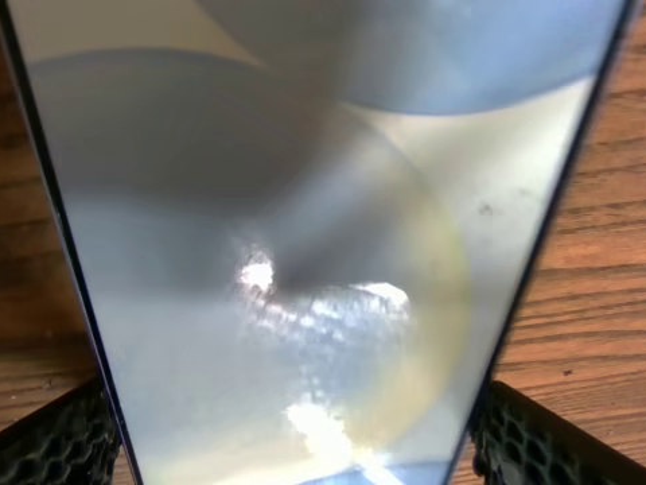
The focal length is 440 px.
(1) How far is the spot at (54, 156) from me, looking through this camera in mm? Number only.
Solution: 62
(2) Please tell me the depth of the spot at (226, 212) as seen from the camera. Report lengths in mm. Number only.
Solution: 70
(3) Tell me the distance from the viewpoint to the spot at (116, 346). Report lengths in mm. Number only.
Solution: 80
